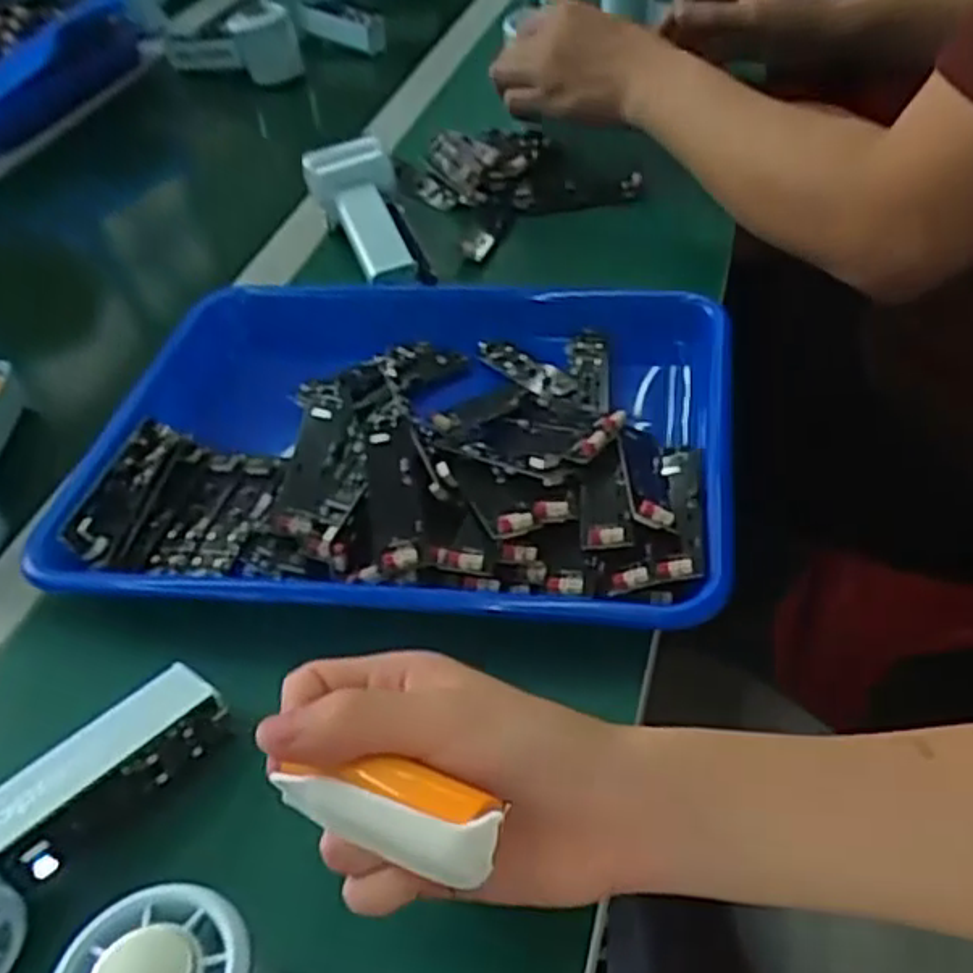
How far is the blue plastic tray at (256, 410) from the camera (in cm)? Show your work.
Opposite edges: (30, 533), (734, 574)
True size ~ 39.2 cm
Size in the image = sqrt((734 - 30)**2 + (574 - 533)**2) = 705 px
Focal length ~ 920 px
Depth = focal length * true size / size in the image = 920 * 39.2 / 705 = 51.2 cm
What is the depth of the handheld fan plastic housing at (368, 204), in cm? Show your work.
Opposite edges: (339, 143), (389, 283)
True size ~ 10.5 cm
Size in the image = sqrt((389 - 339)**2 + (283 - 143)**2) = 149 px
Depth = focal length * true size / size in the image = 920 * 10.5 / 149 = 64.8 cm
